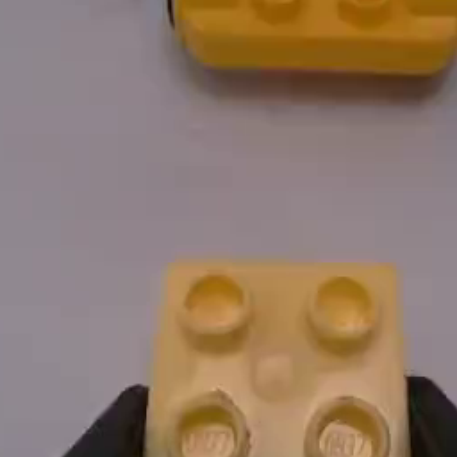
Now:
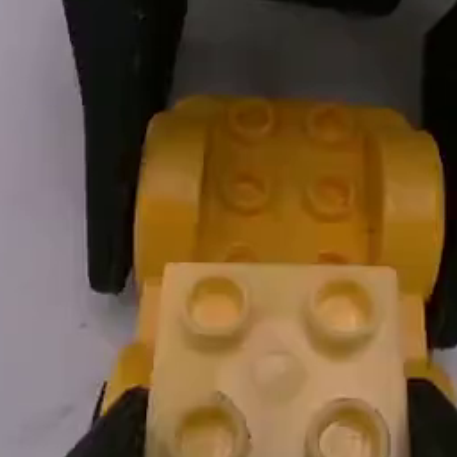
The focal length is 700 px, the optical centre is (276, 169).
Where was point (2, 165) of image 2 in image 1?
out of view
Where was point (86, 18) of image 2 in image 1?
moved
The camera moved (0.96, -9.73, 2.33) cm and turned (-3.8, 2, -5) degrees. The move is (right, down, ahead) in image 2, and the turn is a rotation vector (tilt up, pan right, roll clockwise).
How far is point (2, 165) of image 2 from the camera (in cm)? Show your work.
In image 1: out of view, so can't triangulate
Estimated depth ≈ 15.7 cm
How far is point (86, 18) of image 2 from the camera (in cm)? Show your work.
In image 1: it moved, so can't triangulate
Estimated depth ≈ 11.3 cm
